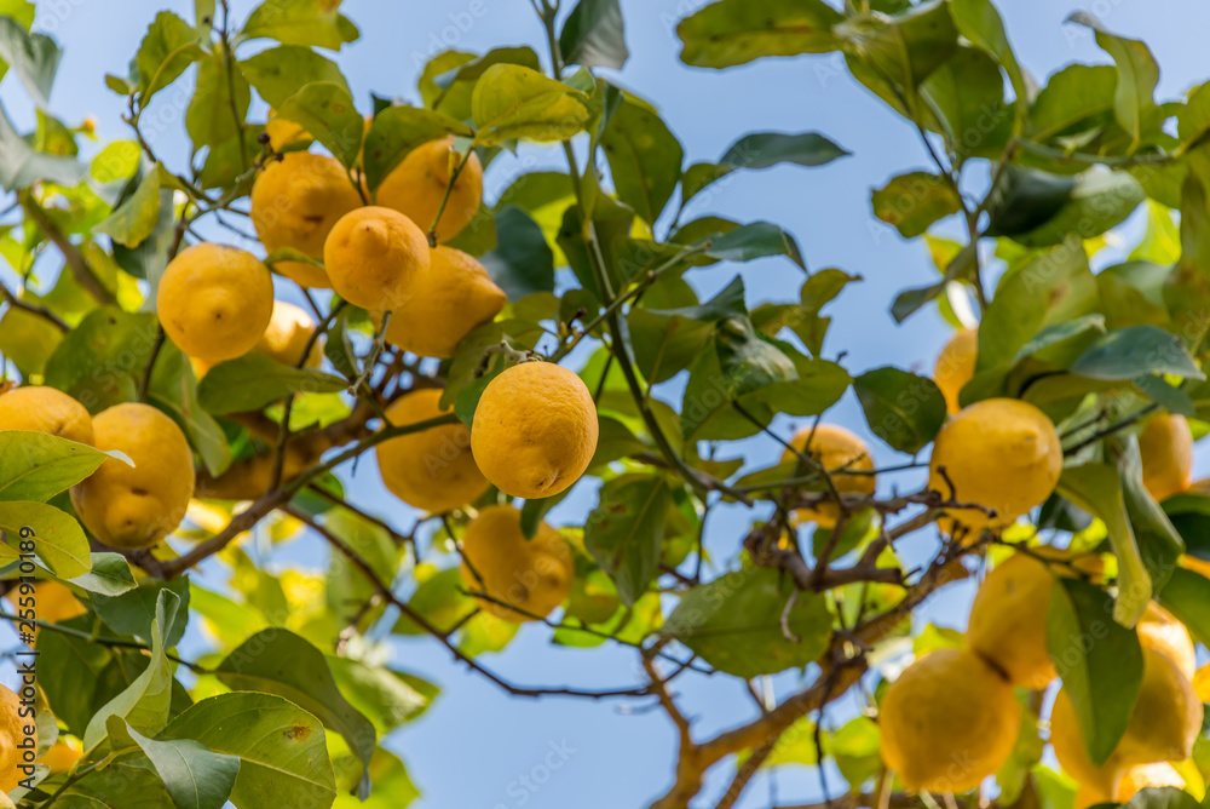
Question: From this vantage point, how far off is the ripe lemon at (140,486)? Tell me briefly.
Answer: Approximately 773 mm.

Question: How far off is the ripe lemon at (140,486) from the green leaf at (1093,664)? Answer in a sentence.
Answer: It's about 517 mm.

Question: Need depth of the green leaf at (1093,664) from the camera. Tell me briefly.
Answer: Looks like 886 mm.

Question: Guess how far pixel (939,96) is from the lens. Answer in a sentence.
Answer: It's 978 mm away.

